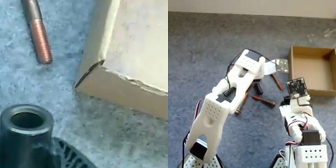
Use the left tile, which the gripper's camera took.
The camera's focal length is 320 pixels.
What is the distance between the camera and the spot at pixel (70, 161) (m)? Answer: It's roughly 0.111 m from the lens.
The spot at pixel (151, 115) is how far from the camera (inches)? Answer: 8.7 in.
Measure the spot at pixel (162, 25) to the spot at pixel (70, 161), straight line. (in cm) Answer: About 16.1 cm, straight-line.
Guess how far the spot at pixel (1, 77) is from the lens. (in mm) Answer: Around 201 mm.
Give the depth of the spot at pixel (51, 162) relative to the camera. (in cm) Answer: That's 11.2 cm.
